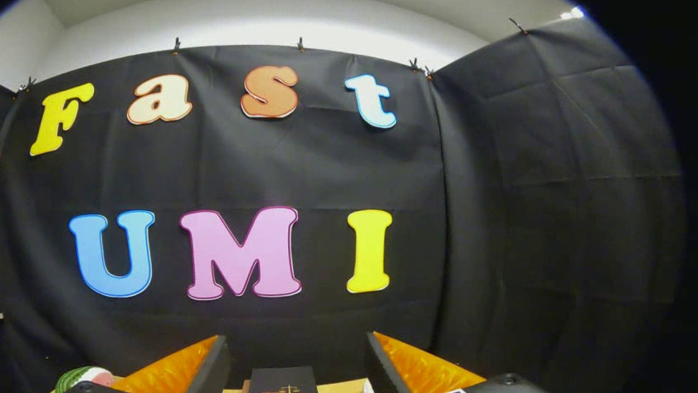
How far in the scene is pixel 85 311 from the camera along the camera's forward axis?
0.498 metres

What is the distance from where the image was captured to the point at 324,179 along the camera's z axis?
911 millimetres

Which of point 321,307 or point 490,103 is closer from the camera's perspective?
point 321,307

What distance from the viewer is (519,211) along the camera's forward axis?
2.835ft

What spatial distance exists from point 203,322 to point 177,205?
437 millimetres

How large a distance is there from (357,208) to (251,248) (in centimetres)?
38.5

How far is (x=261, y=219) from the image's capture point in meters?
0.804

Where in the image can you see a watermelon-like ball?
(85,376)

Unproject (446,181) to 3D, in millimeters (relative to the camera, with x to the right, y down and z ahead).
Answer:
(418, -82, 1119)

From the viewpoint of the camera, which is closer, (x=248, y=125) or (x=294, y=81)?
(x=248, y=125)

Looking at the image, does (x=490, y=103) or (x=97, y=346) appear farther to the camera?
(x=490, y=103)

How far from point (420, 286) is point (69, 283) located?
4.299 feet

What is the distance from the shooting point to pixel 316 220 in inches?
34.36

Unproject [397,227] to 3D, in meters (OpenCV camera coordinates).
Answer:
(0.182, 0.124, 0.986)

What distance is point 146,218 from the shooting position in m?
0.664

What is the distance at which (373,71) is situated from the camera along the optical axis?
45.46 inches

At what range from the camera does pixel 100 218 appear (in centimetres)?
59.3

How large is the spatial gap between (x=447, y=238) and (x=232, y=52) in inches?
48.27
